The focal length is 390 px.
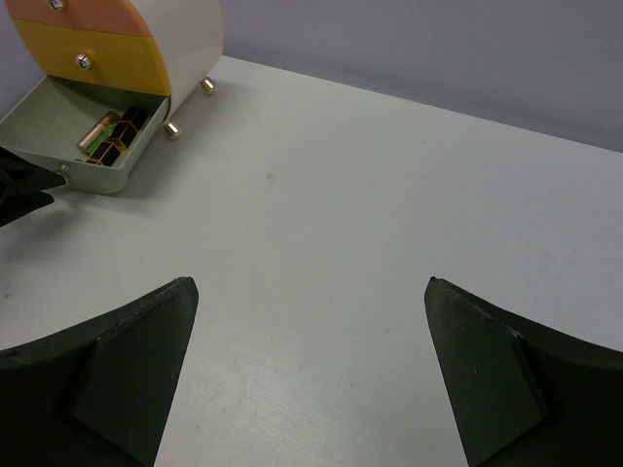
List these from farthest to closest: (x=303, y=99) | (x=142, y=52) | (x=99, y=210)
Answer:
(x=303, y=99)
(x=99, y=210)
(x=142, y=52)

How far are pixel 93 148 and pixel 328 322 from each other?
0.431 m

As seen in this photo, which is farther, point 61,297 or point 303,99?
point 303,99

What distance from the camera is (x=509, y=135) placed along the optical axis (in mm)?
581

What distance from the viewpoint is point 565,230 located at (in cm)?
47.3

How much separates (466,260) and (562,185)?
7.74 inches

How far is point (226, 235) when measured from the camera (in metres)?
0.488

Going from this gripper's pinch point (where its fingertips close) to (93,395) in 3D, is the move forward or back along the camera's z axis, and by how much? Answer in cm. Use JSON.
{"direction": "back", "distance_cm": 6.8}

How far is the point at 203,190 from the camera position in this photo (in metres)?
0.537

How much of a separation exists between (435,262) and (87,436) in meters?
0.423

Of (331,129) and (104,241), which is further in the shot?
(331,129)

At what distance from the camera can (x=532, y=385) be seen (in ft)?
0.248

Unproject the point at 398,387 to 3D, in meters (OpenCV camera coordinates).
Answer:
(0.088, 0.151, 0.371)

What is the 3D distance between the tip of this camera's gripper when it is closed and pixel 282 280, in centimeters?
30.1

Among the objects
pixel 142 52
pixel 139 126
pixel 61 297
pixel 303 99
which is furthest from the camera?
pixel 303 99

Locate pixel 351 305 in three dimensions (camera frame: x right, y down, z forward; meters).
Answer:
(0.048, 0.081, 0.425)

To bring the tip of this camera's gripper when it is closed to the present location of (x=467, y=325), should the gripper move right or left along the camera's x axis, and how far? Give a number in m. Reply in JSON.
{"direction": "right", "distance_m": 0.045}

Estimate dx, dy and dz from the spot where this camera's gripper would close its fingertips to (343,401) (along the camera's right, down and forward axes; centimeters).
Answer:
(3.3, 14.1, 21.6)

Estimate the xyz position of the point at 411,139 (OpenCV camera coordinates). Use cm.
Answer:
(15.7, -14.1, 58.4)

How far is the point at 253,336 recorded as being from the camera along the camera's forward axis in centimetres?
40.8

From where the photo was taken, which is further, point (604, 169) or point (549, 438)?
point (604, 169)

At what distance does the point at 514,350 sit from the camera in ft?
0.269

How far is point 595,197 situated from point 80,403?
0.608 meters

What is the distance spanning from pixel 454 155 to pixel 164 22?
0.430m

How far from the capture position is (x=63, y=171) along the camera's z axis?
1.649 feet

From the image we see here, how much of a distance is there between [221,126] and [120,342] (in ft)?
1.878

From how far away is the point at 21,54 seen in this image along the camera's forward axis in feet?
2.184
